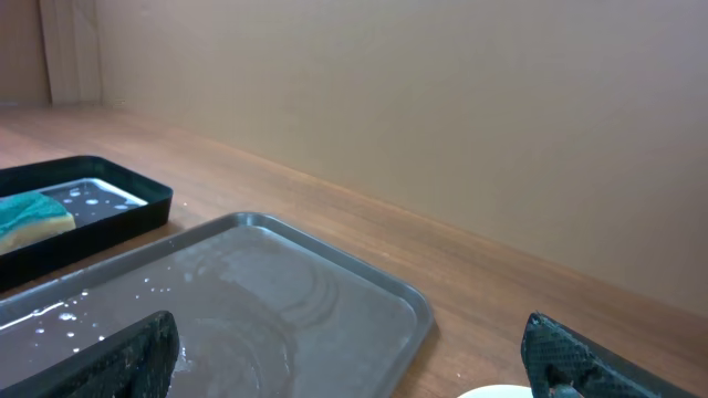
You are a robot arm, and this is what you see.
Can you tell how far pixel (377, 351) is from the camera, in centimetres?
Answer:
Around 34.2 centimetres.
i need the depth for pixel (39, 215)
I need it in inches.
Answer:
Around 15.2 inches.
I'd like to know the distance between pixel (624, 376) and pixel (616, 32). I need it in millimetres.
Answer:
Around 547 millimetres.
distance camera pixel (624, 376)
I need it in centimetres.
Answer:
Around 6.3 centimetres.
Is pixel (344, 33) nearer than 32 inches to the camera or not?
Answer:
Yes.
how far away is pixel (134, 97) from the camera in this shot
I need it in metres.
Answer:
Around 0.902 metres.
